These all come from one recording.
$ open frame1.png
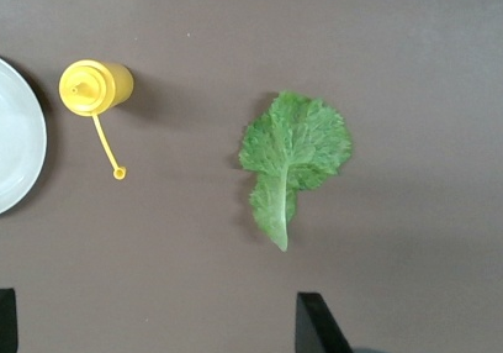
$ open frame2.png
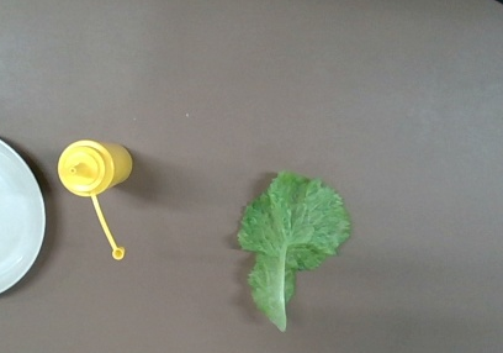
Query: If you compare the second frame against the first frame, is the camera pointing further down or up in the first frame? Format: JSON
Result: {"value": "down"}
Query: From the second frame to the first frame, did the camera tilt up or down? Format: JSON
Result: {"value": "down"}
